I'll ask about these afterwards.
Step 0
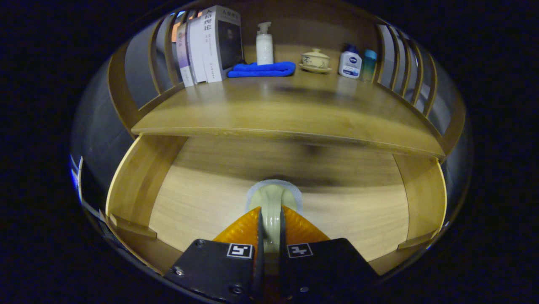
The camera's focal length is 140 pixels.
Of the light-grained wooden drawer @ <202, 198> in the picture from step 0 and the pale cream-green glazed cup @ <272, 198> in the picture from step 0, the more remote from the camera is the light-grained wooden drawer.
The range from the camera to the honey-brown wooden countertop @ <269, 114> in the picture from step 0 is twelve centimetres.
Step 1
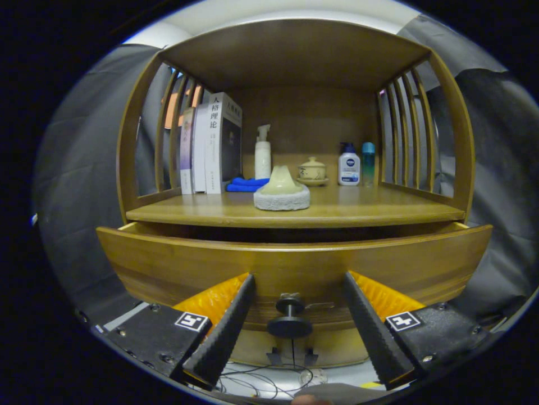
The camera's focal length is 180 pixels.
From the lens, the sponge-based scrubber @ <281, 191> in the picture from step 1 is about twenty-two centimetres away.
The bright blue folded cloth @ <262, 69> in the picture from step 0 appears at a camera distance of twenty-three centimetres.
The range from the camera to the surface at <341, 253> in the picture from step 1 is thirteen centimetres.
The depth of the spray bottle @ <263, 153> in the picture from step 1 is forty-eight centimetres.
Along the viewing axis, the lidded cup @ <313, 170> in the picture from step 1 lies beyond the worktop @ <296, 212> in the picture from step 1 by twenty-three centimetres.
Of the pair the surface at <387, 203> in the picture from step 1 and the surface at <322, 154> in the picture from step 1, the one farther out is the surface at <322, 154> in the picture from step 1.
